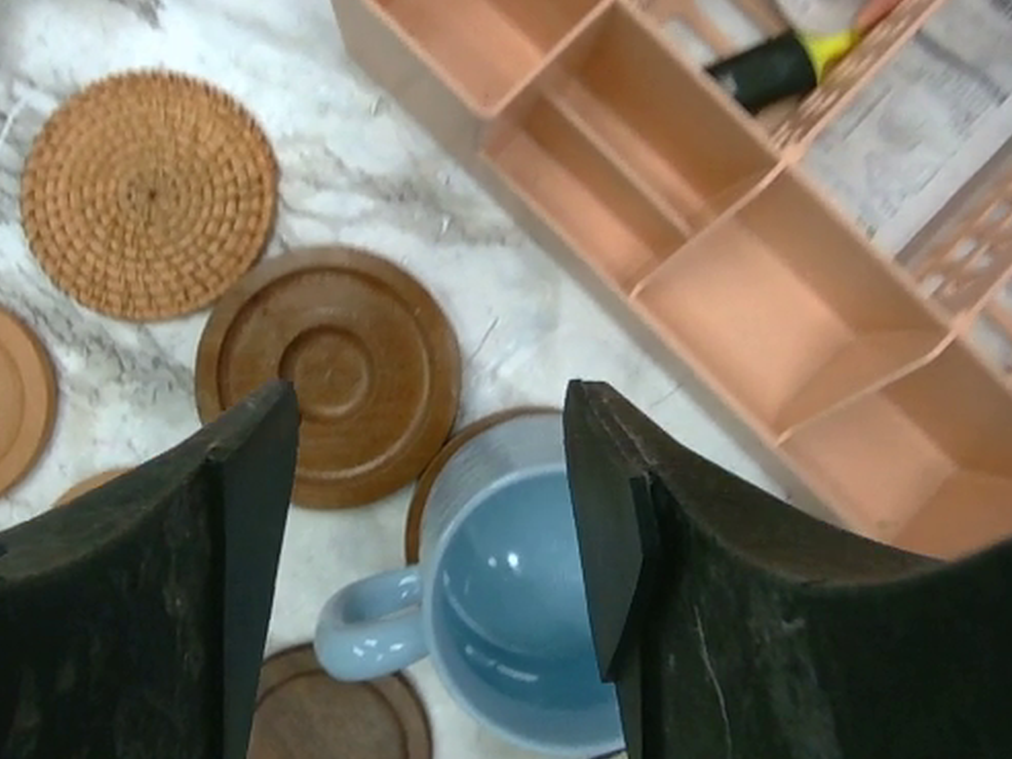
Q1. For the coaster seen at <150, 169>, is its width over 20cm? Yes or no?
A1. no

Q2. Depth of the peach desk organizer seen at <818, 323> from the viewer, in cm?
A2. About 32.8cm.

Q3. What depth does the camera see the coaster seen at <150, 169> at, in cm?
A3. Looks like 34.1cm.

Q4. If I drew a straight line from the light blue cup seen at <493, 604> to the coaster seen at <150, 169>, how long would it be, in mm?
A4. Somewhere around 231mm.

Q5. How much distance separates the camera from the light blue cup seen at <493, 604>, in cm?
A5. Close to 32.9cm.

